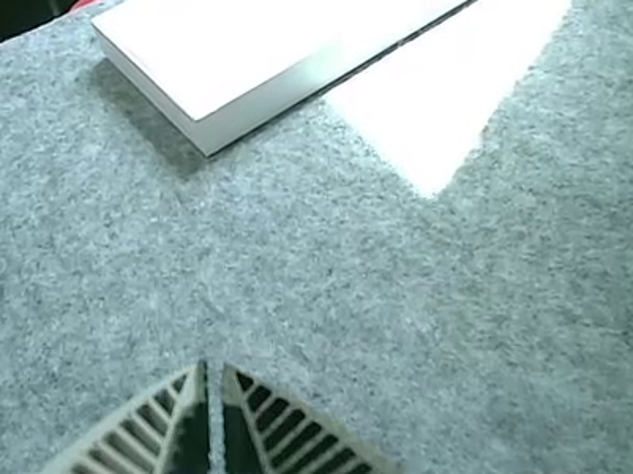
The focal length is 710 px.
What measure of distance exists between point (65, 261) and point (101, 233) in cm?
1.9

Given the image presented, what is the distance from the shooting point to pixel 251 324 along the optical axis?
0.832 ft

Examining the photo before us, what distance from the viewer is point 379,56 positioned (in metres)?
0.34

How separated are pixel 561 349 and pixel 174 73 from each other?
7.65 inches

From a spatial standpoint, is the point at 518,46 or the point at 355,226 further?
the point at 518,46

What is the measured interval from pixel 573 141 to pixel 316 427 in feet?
0.72

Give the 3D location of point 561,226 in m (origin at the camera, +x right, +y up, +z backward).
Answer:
(0.089, 0.004, -0.267)

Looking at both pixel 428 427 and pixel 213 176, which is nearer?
pixel 428 427

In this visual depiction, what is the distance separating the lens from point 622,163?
0.28 meters

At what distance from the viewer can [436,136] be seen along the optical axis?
0.993 ft

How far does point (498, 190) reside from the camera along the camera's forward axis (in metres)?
0.28

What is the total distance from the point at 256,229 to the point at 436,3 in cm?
14.8

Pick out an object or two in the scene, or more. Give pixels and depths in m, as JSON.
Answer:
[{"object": "white box", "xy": [300, 3], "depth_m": 0.335}]

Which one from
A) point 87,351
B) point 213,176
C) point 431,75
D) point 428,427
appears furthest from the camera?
point 431,75

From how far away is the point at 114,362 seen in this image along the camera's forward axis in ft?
0.82

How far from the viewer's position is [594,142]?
0.955ft

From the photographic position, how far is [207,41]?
1.065 feet

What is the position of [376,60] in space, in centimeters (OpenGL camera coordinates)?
(2.7, 8.1, -33.7)
